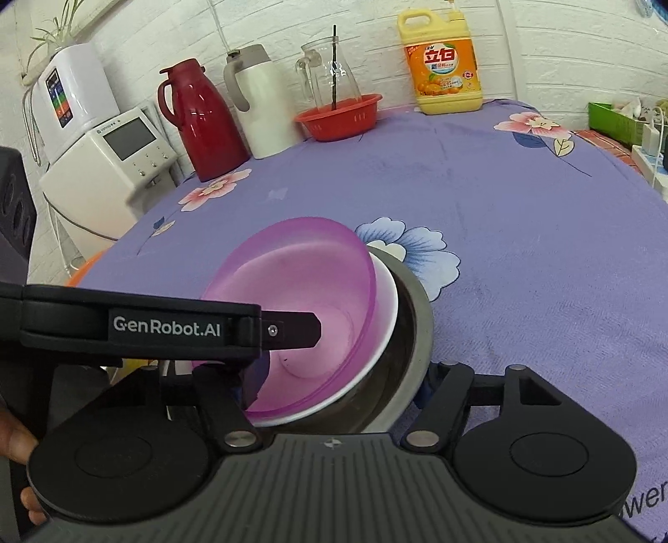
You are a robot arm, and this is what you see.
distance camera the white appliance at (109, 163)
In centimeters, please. Close to 59.6 centimeters.
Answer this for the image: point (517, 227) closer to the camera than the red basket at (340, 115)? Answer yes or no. yes
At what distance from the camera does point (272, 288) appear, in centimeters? Estimated at 13.9 centimeters.
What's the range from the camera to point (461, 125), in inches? That's 17.9 inches.
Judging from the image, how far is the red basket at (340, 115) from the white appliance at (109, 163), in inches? It's about 22.8 inches.
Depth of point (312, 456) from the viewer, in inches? The camera is 2.1 inches from point (312, 456).
